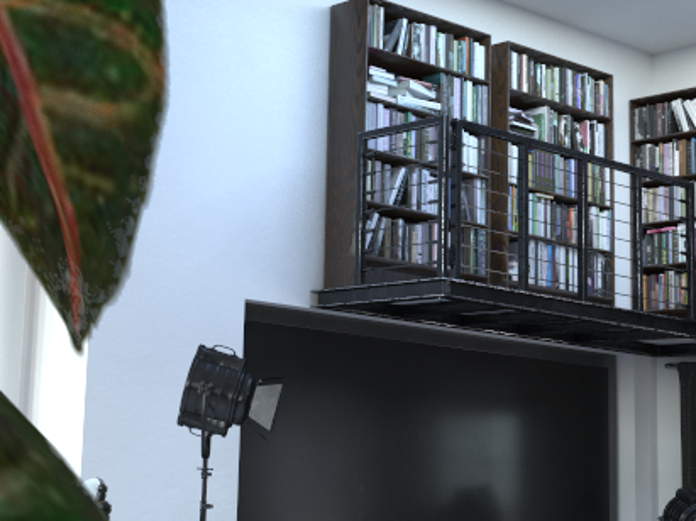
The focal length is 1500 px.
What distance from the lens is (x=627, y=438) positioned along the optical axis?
1012 centimetres

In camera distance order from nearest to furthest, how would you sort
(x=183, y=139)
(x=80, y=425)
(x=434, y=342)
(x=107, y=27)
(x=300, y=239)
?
(x=107, y=27) < (x=80, y=425) < (x=183, y=139) < (x=300, y=239) < (x=434, y=342)

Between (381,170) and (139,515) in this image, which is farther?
(381,170)

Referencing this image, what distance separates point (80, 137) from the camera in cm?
88

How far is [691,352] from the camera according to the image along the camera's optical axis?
10.1 metres

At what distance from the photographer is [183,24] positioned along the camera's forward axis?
7670mm

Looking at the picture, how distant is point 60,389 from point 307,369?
5.12 ft

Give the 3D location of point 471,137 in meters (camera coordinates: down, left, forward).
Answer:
(-0.71, -0.71, 8.75)

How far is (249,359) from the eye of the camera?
7946 millimetres

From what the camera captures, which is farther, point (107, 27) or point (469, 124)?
point (469, 124)

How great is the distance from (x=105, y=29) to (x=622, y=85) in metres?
9.77

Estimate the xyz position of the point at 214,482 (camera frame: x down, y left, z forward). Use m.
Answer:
(1.12, 0.67, 7.56)

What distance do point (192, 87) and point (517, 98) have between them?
241 centimetres

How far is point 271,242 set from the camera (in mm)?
7973

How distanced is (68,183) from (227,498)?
6848 millimetres

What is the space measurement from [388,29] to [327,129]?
67 centimetres

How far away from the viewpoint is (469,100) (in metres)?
8.81

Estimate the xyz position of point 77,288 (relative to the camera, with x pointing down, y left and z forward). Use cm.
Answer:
(2, 17, 92)

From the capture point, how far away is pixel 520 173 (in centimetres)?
804

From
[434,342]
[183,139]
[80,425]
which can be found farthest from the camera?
[434,342]

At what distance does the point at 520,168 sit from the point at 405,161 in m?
0.70

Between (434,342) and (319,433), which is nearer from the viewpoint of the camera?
(319,433)

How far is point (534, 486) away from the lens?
31.2ft
